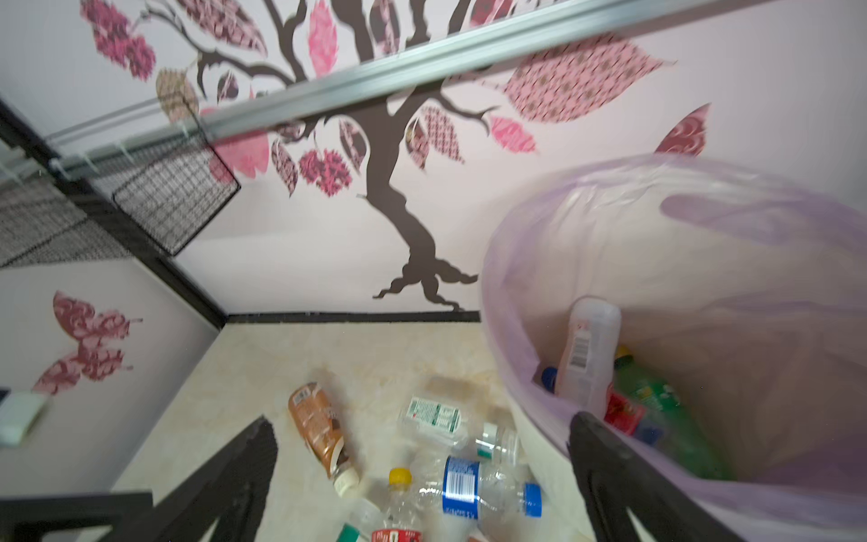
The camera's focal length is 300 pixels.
Would you say the green bottle at x=684, y=445 is less than 30 centimeters from the gripper's fingertips? Reply YES or NO.
Answer: NO
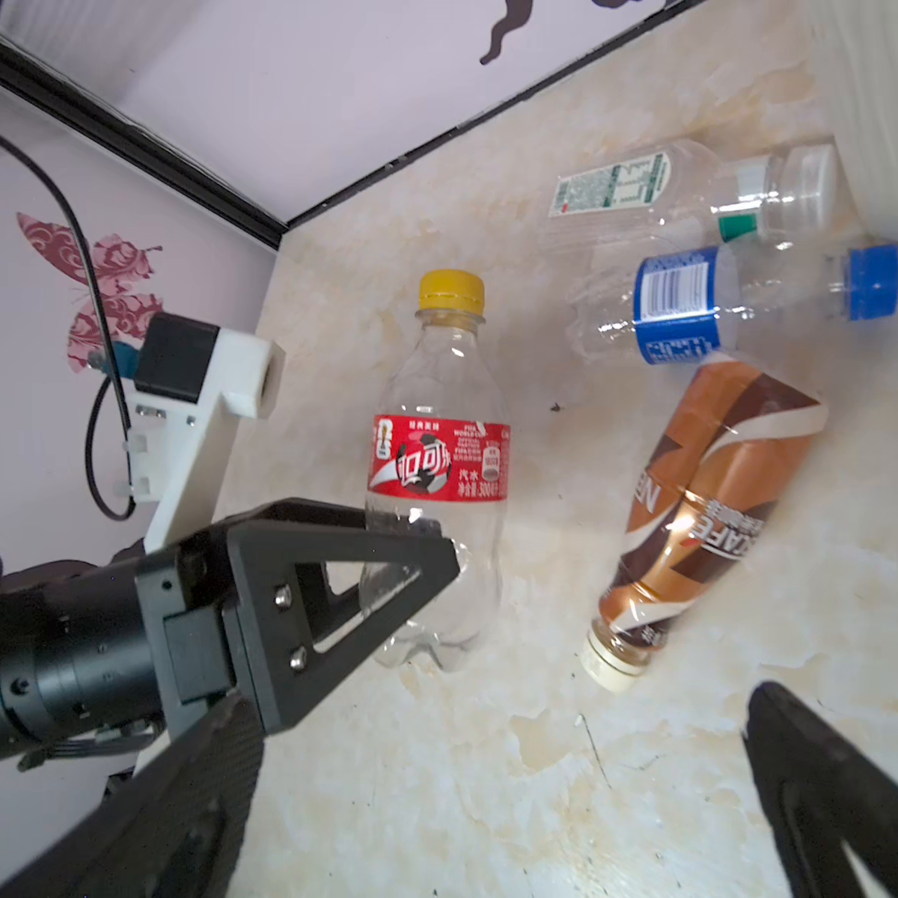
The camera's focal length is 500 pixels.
Would you say the white cap at x=614, y=675 is less than 10 centimeters from the gripper's fingertips? Reply YES or NO.
Answer: NO
